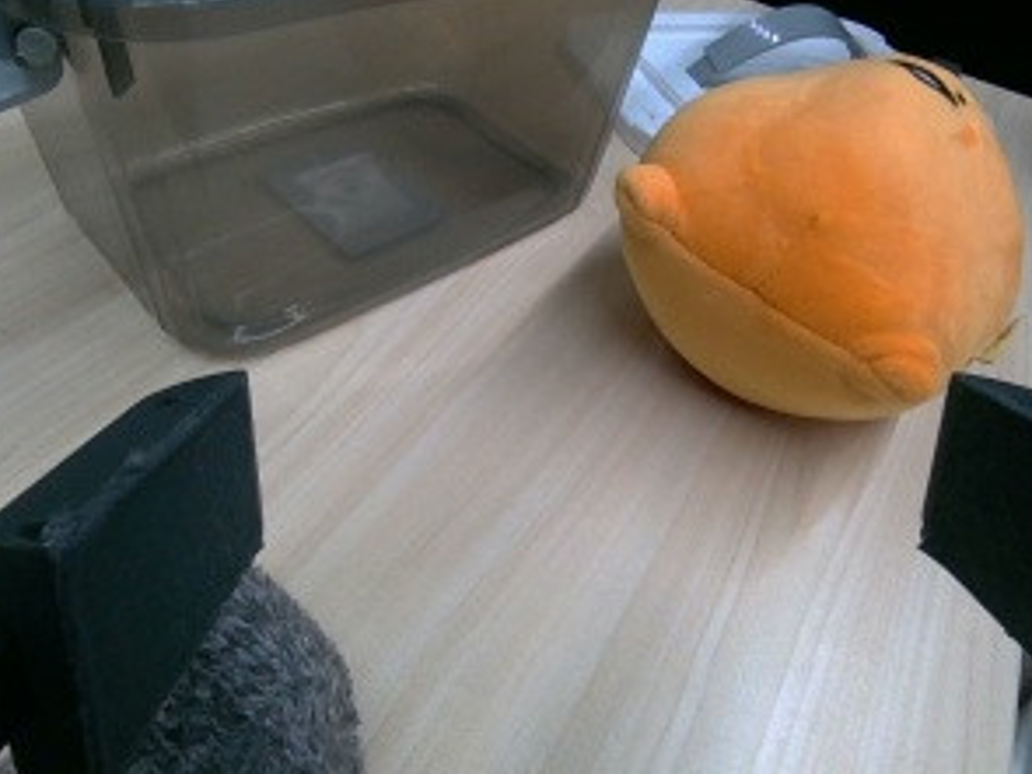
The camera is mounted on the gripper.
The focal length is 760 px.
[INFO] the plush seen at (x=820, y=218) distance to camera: 21 centimeters.
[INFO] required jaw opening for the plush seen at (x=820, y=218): 12 centimeters.
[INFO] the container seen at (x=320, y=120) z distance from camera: 21 centimeters.
